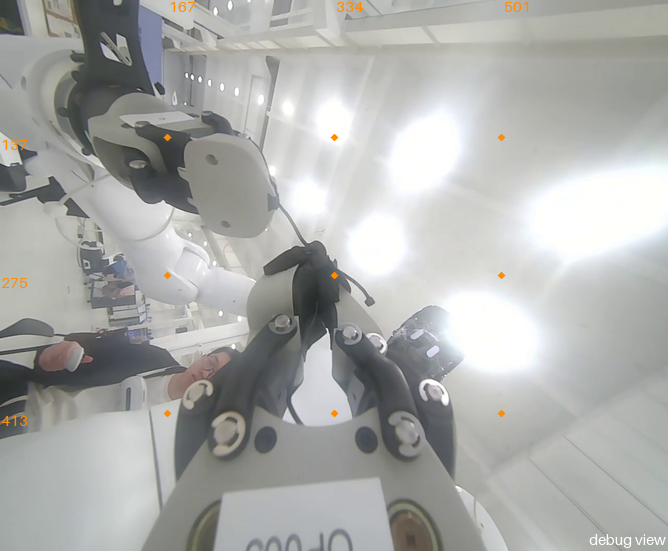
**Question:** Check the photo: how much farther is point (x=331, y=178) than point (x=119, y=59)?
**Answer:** 483 cm

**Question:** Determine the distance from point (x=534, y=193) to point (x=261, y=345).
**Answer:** 457 cm

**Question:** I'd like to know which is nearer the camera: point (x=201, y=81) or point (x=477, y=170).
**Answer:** point (x=477, y=170)

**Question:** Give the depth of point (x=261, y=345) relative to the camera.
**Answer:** 9 cm

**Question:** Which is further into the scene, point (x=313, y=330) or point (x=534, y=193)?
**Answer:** point (x=534, y=193)

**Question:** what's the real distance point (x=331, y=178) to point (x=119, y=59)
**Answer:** 521 cm

